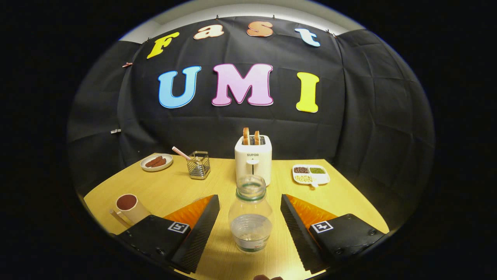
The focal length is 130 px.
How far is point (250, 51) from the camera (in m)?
0.574
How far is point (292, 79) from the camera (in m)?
0.631
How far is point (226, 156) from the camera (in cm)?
73.6
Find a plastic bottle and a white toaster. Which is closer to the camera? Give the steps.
Plastic bottle: at (251, 211), depth ≈ 12.6 cm
White toaster: at (252, 154), depth ≈ 37.4 cm
Depths: 12.6 < 37.4
Closer: plastic bottle
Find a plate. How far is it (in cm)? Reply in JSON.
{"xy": [315, 179], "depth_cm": 42.3}
